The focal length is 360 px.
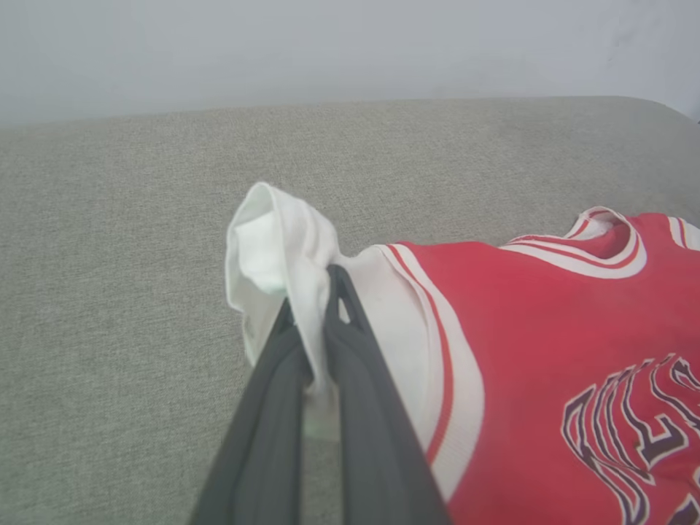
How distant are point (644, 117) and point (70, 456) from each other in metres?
0.666

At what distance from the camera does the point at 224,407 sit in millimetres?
173

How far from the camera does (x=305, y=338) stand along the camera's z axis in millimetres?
76

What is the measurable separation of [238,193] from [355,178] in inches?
3.60

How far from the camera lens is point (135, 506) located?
14.7 cm

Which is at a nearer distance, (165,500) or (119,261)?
(165,500)

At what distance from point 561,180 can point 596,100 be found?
253mm

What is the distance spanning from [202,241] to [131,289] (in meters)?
0.049

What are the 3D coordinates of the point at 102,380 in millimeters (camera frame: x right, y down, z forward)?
(-123, 59, 171)

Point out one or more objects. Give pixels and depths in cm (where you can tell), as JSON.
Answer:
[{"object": "cushion", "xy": [55, 291], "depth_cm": 19.3}, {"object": "red garment", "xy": [529, 305]}]

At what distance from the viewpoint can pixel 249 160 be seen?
283mm

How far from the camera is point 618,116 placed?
17.68 inches

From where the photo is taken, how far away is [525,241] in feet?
0.867

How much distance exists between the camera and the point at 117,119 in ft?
1.001

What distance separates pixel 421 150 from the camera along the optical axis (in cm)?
32.2

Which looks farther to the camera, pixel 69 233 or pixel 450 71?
pixel 450 71

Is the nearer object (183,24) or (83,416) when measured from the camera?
(83,416)

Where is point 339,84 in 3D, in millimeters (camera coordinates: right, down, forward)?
(-17, -270, 529)
